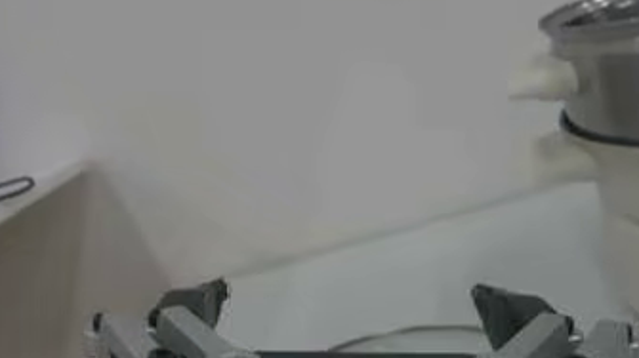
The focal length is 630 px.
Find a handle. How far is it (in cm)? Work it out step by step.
Pixel: (546, 79)
Opposite edges: (514, 77), (577, 77)
Span in the image = 577 - 514 = 63 px
True span ~ 4.2 cm
Depth = focal length * true span / span in the image = 630 * 4.2 / 63 = 42.0 cm
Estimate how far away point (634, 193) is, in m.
0.390
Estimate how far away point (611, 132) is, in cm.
38.3
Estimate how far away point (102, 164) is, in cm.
79.3
